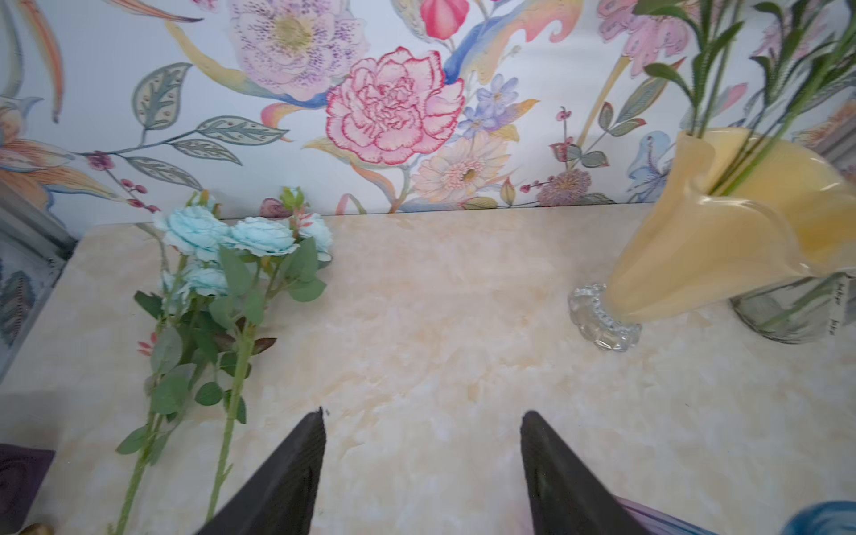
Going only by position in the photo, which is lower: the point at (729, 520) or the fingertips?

The point at (729, 520) is lower in the photo.

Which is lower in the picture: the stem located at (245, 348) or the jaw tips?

The jaw tips are lower in the picture.

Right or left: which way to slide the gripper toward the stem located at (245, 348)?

Easy: left.

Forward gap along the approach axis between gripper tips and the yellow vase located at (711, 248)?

Roughly 14.2 centimeters ahead of the tips.

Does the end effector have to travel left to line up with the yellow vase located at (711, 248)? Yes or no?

No

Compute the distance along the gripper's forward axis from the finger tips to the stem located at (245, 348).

About 15.7 centimeters, forward only.

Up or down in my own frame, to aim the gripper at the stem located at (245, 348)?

Shift down.

